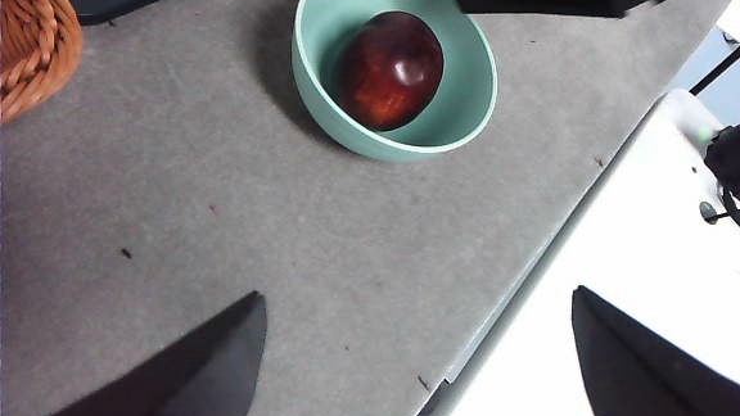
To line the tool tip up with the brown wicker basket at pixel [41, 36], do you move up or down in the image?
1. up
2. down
1
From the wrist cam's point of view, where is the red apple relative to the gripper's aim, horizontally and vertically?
Left: 1.8 centimetres, up: 1.0 centimetres
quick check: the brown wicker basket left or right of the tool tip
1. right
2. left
2
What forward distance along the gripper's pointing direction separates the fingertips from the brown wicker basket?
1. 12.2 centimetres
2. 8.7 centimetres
1
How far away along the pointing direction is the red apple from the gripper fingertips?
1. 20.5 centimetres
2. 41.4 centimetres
1
